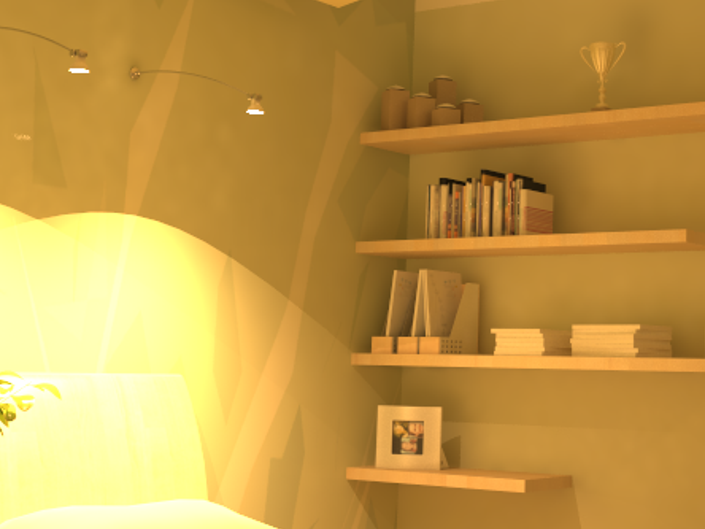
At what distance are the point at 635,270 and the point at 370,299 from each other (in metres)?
1.02

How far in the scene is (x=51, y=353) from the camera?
4.12 m

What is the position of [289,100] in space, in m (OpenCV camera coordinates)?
(-0.21, -0.56, 4.89)

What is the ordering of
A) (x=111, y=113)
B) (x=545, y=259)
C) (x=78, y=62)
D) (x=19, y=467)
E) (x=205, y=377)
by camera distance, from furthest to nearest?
(x=545, y=259) → (x=205, y=377) → (x=111, y=113) → (x=19, y=467) → (x=78, y=62)

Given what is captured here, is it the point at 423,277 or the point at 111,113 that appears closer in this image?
the point at 111,113

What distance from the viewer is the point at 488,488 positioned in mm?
4706

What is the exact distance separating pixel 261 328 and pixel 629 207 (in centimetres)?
131

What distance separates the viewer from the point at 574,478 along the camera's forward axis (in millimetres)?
4843

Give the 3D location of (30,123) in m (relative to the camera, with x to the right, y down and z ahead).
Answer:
(-0.89, -0.40, 4.07)

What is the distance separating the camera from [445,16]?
17.6ft

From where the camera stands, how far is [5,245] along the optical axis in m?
4.01

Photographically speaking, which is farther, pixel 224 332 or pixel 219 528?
pixel 224 332

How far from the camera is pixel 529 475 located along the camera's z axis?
4.81m

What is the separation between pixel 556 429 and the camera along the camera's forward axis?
4.90m

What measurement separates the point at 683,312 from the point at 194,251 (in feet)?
5.26

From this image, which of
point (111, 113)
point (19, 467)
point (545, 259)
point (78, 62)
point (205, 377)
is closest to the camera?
point (78, 62)

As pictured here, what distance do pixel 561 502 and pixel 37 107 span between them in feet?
7.16

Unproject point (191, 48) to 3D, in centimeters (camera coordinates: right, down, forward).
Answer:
(-51, -69, 454)

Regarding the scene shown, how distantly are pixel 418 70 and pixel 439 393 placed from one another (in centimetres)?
123

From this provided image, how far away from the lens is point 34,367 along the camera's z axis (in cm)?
408

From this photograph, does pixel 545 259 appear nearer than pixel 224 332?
No

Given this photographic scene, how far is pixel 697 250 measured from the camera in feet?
15.0

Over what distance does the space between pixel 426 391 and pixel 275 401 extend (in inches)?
27.3
